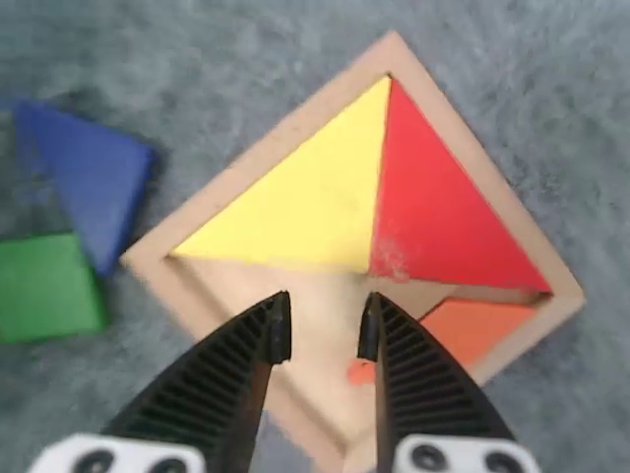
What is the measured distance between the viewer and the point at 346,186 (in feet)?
0.52

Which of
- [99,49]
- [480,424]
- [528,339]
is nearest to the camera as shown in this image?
[480,424]

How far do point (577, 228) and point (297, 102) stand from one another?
12.0 cm

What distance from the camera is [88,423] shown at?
17.1 cm

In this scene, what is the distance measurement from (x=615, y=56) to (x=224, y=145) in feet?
0.50

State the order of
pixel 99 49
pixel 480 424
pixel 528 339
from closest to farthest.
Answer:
pixel 480 424
pixel 99 49
pixel 528 339

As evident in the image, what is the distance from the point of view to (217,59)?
0.16 meters

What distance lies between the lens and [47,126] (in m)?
0.15

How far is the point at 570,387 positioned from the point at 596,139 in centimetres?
10.2

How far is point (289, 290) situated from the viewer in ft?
0.55

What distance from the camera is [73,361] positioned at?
168mm

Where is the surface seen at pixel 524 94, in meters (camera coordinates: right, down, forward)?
(0.075, -0.054, 0.168)

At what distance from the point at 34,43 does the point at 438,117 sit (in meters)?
0.14

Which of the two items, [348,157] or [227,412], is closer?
[227,412]

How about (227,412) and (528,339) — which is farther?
(528,339)

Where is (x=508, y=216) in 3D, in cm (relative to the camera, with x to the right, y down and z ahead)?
(6.8, -0.8, 16.6)

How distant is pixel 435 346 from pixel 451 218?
7.1 centimetres

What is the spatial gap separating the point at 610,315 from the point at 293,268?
0.436 feet

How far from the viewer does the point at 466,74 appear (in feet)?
0.54

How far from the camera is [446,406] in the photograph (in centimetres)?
8.8

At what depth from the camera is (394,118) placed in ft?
0.52

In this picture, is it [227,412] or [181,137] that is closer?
[227,412]

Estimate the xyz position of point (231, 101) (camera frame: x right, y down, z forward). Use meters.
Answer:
(-0.034, -0.048, 0.159)
